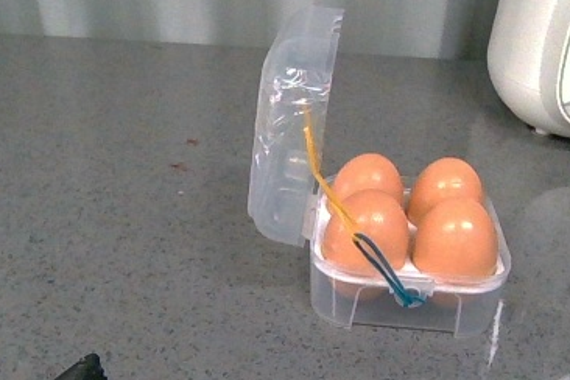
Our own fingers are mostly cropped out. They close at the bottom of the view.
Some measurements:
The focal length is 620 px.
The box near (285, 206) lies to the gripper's left.
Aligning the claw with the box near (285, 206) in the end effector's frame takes 1.7 centimetres left and 5.8 centimetres down.
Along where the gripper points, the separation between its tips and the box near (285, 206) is 18.1 centimetres.
